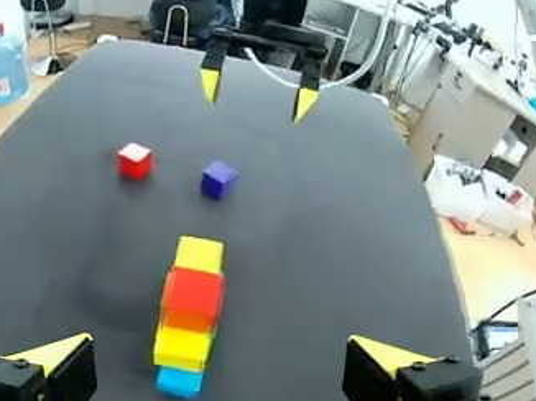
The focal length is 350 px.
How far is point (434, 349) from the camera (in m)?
0.32
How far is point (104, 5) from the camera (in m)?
2.80
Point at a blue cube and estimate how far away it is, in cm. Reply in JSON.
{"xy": [181, 383], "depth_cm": 24.4}
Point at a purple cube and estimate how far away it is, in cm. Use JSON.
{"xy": [219, 178], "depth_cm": 40.4}
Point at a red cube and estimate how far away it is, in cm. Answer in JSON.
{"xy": [134, 156], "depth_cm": 40.6}
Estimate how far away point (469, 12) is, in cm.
195.3
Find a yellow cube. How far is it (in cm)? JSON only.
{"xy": [196, 255], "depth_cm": 25.7}
